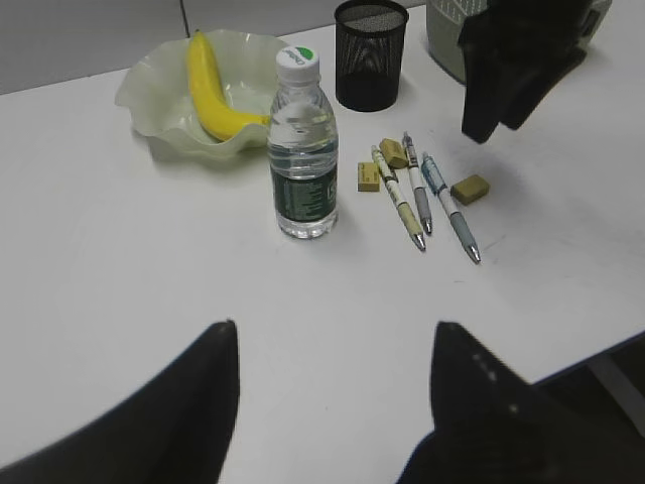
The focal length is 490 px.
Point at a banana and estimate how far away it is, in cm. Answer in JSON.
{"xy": [223, 121], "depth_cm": 52.3}
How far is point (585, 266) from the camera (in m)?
0.432
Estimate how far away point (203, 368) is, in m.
0.093
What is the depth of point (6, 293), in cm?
41.7
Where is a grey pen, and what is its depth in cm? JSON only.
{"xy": [428, 166], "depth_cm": 50.9}
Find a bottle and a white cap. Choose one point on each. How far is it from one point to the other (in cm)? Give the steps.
Bottle: at (303, 136), depth ≈ 37.1 cm
White cap: at (296, 63), depth ≈ 34.2 cm
Gap across the image ≈ 4.5 cm
Depth gap = 37.1 - 34.2 = 2.9 cm
Straight-line distance = sqrt(gap across the image^2 + depth gap^2) = sqrt(4.5^2 + 2.9^2) = 5.4 cm
